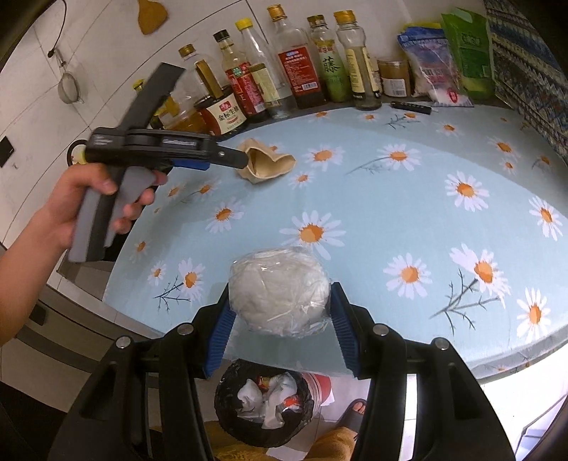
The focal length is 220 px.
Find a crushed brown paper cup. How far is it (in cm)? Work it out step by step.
Location: (265, 165)
Edge pixels: (254, 183), (269, 147)
Size in pixels = √((269 − 254)² + (183 − 147)²) = 39 px
Actual size ≈ 5.5 cm
Depth = focal length × actual size / size in pixels = 220 × 5.5 / 39 = 31.0 cm
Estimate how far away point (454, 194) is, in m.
0.176
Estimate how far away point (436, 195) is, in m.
0.186
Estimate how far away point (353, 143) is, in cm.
28.7
